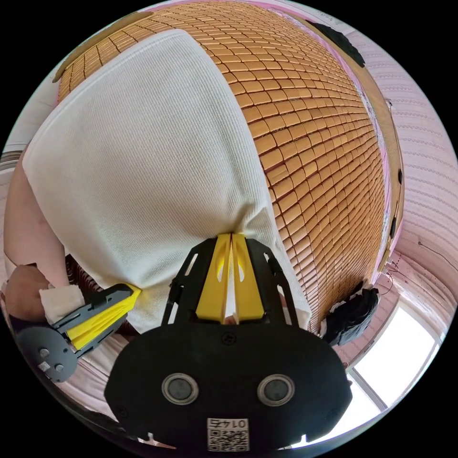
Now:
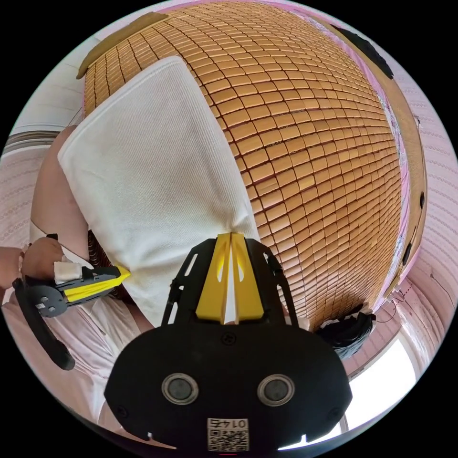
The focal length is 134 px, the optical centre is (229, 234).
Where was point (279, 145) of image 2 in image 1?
[284, 131]
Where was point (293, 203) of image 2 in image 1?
[301, 191]
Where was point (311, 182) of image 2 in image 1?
[314, 169]
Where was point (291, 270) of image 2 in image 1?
[305, 261]
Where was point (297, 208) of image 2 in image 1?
[305, 196]
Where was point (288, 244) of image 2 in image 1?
[301, 234]
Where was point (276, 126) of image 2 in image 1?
[278, 113]
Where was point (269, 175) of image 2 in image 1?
[278, 162]
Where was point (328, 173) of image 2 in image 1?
[326, 159]
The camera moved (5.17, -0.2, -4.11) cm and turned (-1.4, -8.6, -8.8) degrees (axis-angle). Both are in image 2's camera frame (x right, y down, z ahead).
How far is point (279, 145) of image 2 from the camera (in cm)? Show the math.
Match in image 1: (284, 131)
Lens distortion: too large to triangulate
Depth ≈ 18.8 cm
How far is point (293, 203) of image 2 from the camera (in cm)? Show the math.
Match in image 1: (301, 191)
Lens distortion: too large to triangulate
Depth ≈ 22.8 cm
